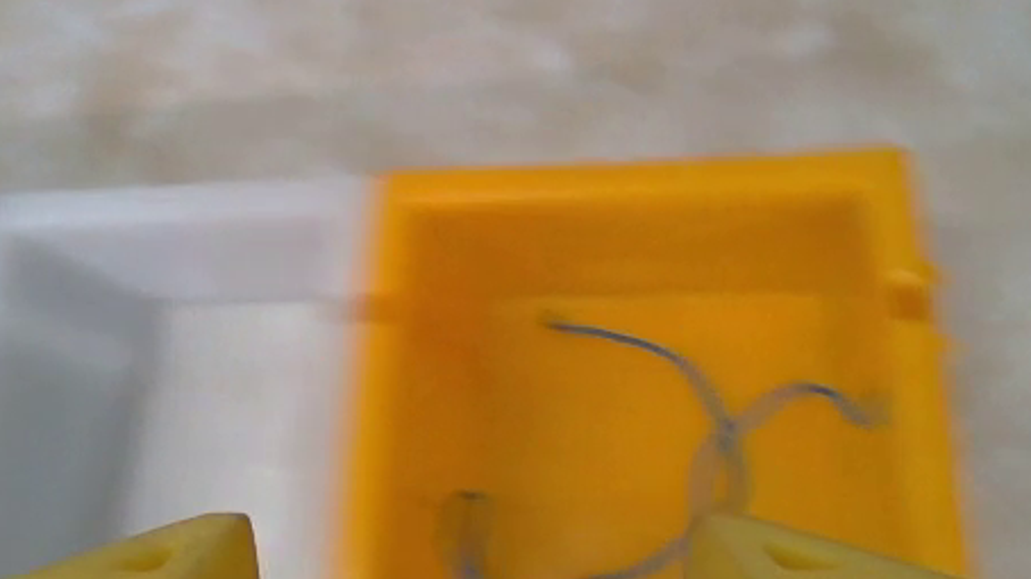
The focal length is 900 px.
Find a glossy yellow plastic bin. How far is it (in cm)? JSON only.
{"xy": [775, 269], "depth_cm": 23.5}
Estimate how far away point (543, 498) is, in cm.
25.3
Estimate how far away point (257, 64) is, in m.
0.34
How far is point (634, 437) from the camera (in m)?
0.25
